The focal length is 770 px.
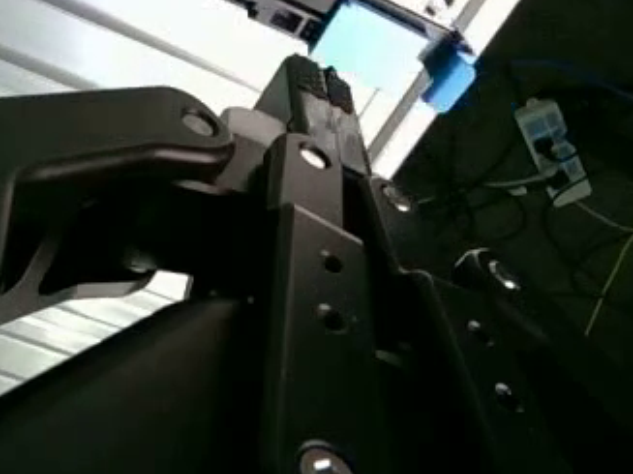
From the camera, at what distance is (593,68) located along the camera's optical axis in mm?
1322

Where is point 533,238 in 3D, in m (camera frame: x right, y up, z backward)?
(0.426, 0.000, -1.555)

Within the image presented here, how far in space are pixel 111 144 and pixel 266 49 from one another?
0.954ft

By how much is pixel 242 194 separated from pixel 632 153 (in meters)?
1.436

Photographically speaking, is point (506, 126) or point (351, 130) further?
point (506, 126)

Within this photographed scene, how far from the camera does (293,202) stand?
0.109 metres

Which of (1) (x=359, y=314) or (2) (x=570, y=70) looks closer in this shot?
(1) (x=359, y=314)

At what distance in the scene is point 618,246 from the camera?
1581 millimetres

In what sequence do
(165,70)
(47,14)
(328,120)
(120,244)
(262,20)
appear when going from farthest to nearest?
(165,70) → (47,14) → (262,20) → (328,120) → (120,244)

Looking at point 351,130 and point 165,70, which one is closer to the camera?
point 351,130

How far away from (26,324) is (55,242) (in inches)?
16.90

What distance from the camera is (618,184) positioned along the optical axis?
58.17 inches

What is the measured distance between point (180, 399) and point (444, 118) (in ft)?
4.417

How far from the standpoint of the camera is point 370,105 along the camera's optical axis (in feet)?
1.317

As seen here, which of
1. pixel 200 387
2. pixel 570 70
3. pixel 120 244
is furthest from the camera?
pixel 570 70

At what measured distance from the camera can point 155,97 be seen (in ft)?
0.373

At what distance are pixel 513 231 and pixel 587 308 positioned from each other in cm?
28.8

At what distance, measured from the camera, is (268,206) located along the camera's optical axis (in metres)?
0.110

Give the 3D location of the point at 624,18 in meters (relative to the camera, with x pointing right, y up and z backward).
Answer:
(0.506, 0.362, -1.264)

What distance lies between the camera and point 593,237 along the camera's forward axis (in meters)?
1.562

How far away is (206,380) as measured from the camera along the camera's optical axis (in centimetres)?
8.0

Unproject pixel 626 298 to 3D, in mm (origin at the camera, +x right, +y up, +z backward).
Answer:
(648, -126, -1674)

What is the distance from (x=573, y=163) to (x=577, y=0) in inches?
12.56
